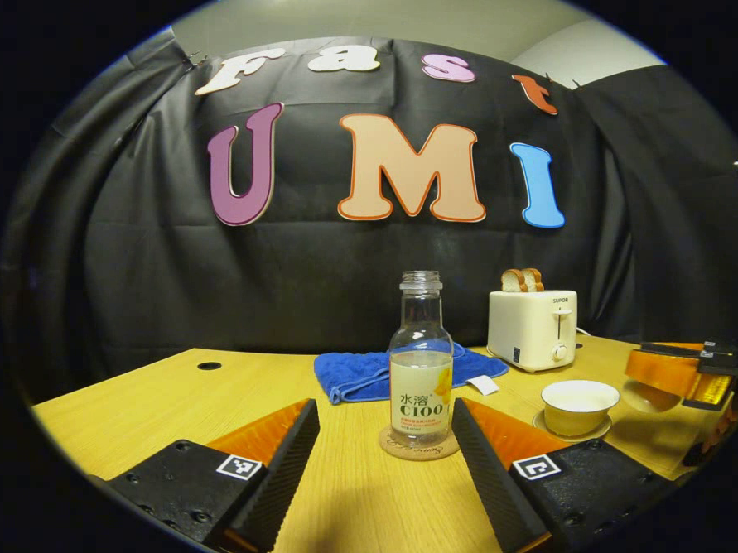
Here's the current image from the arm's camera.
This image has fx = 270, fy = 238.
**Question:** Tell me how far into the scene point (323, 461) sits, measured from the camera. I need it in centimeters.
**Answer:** 18.1 centimeters.

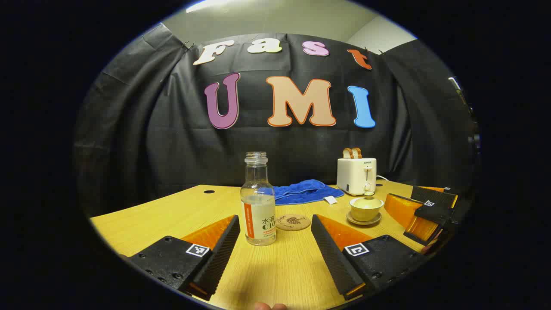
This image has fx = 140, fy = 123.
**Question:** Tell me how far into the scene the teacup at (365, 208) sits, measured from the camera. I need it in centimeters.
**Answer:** 21.5 centimeters.

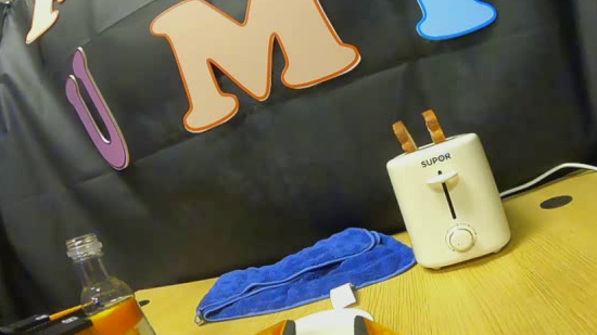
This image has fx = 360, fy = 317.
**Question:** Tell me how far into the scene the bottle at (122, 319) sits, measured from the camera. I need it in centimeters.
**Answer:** 25.2 centimeters.

